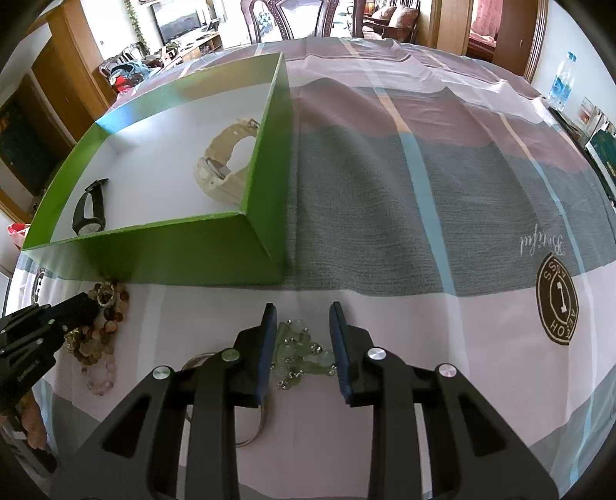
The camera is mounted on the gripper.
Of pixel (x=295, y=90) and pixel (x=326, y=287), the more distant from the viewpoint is pixel (x=295, y=90).
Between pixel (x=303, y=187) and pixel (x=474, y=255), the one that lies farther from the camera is pixel (x=303, y=187).
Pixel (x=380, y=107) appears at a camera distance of 227 millimeters.
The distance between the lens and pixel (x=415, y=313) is 125 millimeters.
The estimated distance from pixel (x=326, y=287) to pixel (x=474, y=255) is 110 millimeters.
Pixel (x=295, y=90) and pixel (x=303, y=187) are 176 millimeters apart.
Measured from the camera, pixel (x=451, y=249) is 141 millimeters away.
